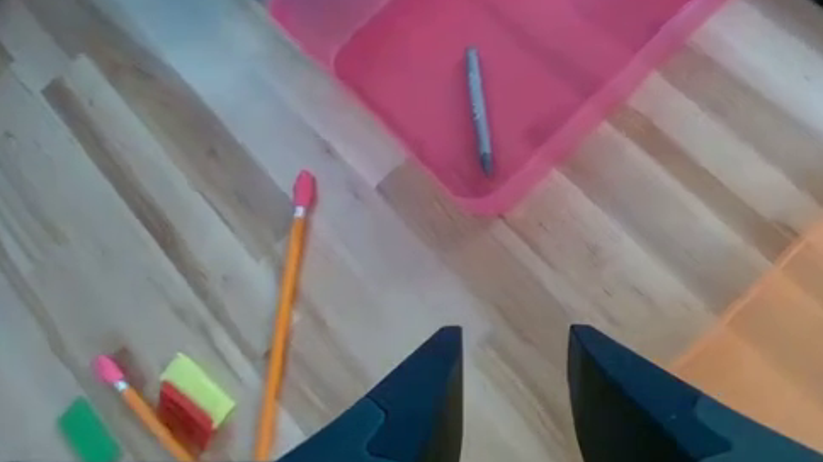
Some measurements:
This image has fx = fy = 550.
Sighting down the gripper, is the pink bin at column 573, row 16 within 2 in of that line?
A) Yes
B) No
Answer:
B
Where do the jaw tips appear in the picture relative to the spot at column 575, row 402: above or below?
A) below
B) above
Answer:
B
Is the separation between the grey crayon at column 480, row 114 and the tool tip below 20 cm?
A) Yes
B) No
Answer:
B
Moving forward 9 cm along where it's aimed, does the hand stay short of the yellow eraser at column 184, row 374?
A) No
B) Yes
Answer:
B
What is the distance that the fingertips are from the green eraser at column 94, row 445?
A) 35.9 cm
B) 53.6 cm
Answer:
A
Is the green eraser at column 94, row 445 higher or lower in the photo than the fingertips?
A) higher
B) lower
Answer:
B
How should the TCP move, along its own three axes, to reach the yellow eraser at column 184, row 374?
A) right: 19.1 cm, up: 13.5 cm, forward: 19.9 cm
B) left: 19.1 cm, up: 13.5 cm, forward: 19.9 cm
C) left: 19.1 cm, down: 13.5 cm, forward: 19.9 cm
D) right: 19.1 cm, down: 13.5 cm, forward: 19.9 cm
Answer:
C
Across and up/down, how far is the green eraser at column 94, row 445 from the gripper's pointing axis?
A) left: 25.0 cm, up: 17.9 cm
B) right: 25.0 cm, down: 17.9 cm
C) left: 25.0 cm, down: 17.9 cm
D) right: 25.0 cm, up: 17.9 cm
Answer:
C
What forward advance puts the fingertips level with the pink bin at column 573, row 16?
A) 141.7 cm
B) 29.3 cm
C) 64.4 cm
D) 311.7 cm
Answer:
B
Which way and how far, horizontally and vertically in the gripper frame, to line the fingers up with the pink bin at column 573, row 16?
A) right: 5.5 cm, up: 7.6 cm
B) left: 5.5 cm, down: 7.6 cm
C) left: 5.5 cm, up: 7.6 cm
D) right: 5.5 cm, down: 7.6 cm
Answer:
A
